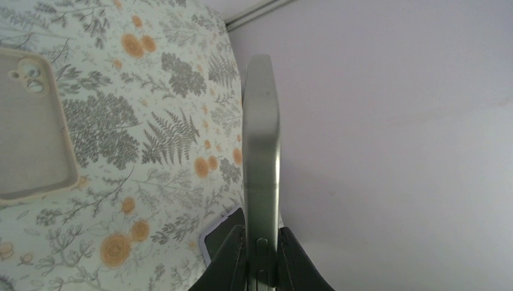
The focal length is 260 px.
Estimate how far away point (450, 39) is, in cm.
61.3
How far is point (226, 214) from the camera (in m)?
0.536
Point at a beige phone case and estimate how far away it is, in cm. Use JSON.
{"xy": [38, 163], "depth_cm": 26.8}
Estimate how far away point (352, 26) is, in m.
0.683
